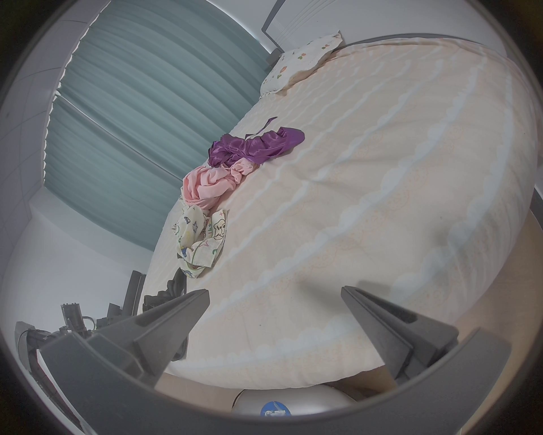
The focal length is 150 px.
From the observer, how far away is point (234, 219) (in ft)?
0.952

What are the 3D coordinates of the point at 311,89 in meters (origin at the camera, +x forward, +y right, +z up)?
(0.373, 0.131, 0.419)

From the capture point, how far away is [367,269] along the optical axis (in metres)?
0.100

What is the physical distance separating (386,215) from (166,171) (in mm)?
2015

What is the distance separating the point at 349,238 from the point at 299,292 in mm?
69

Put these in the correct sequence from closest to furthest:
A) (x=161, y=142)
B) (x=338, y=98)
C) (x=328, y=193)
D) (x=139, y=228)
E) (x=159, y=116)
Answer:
(x=328, y=193) < (x=338, y=98) < (x=159, y=116) < (x=161, y=142) < (x=139, y=228)

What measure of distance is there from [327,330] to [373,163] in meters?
0.169

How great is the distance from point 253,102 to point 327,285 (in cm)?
173.4

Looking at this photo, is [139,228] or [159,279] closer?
[159,279]

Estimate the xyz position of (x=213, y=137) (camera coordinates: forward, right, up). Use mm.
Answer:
(1413, -623, 878)

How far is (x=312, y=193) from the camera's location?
17.9cm

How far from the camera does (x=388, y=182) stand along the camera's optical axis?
0.116m

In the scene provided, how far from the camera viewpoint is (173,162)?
1.454 metres

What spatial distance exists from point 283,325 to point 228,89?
175.9 centimetres

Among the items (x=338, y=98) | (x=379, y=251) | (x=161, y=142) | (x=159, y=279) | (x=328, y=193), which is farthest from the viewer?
(x=161, y=142)

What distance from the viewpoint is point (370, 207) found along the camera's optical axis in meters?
0.119

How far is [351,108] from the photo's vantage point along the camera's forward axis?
7.88 inches

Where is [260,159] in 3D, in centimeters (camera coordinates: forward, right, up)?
(30.5, -2.2, 12.7)

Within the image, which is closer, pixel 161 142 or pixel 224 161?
pixel 224 161

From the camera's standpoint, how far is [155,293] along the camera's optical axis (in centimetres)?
51.5

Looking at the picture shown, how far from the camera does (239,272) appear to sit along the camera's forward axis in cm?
20.3

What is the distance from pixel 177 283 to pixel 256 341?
0.295m

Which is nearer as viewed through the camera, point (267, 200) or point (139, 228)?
point (267, 200)
